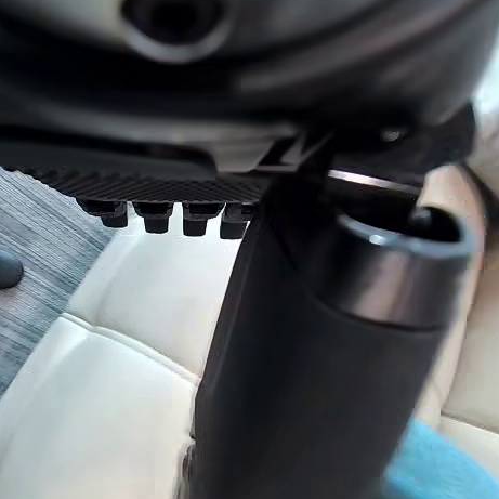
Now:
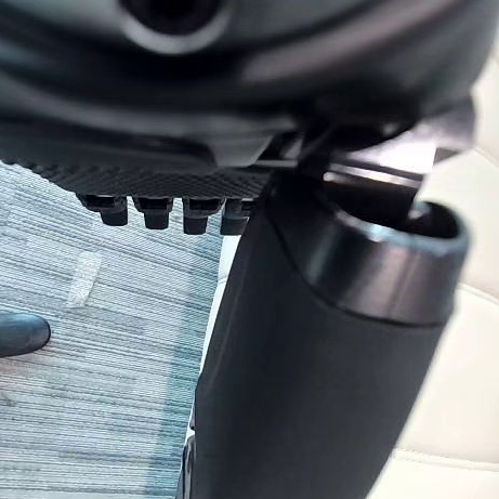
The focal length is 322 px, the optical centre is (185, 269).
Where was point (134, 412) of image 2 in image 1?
out of view
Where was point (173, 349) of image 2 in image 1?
[55, 273]
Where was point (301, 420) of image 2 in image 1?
on the gripper
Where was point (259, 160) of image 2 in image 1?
on the gripper
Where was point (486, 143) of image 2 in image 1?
hidden
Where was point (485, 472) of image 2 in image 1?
hidden
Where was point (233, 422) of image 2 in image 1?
on the gripper
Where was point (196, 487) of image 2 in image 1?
on the gripper
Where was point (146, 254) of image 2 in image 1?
hidden
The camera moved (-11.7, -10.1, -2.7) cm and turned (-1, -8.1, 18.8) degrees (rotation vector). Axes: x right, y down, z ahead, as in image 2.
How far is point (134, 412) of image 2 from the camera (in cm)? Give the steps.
Match in image 1: out of view, so can't triangulate
Estimated depth ~ 60.5 cm
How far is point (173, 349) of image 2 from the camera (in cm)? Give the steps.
Match in image 1: (55, 273)
Lens distortion: small
With the camera's turn undone = (55, 273) rotated by (1, 8.1, -18.8) degrees = (112, 300)
Disparity in x = 112 - 173 = -61 px
Pixels from centre = 112 - 185 = -73 px
Depth = (focal length * move right - pixels from centre * move ahead) / disparity = (322 * (-11.7) - (-73) * (-2.7)) / (-61) = (-3767.4 - 197.1) / (-61) = -3964.5 / (-61) = 65.0 cm
